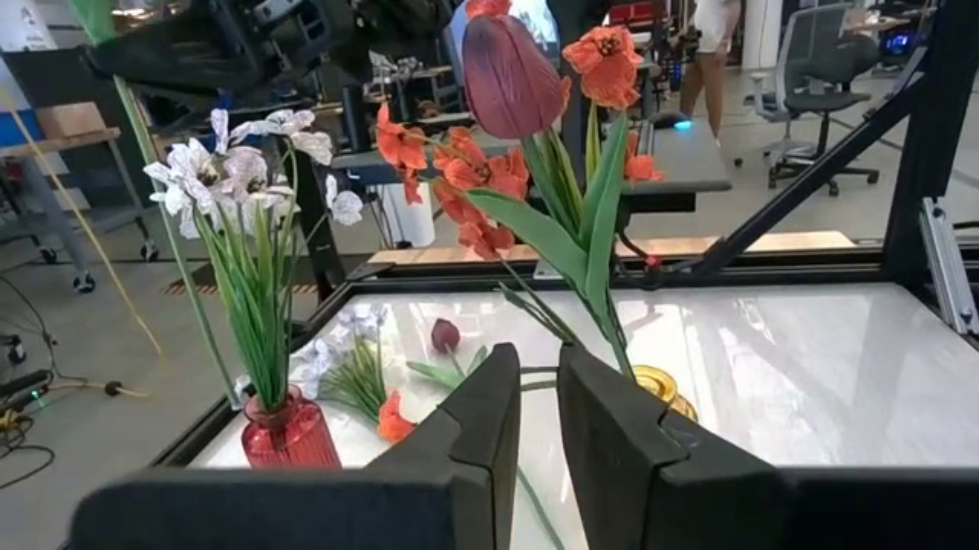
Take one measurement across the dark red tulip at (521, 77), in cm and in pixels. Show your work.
Physical size ≈ 3.6 cm
Endpoints: (464, 77), (562, 77)
Size in pixels = 562 - 464 = 98 px
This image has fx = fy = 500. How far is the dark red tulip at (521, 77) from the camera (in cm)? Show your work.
Distance = focal length * physical size / size in pixels = 500 * 3.6 / 98 = 18.4 cm
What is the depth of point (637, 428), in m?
0.067
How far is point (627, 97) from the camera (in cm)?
21.2
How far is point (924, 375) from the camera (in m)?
0.442
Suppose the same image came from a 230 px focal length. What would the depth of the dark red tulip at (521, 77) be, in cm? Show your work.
Distance = focal length * physical size / size in pixels = 230 * 3.6 / 98 = 8.4 cm
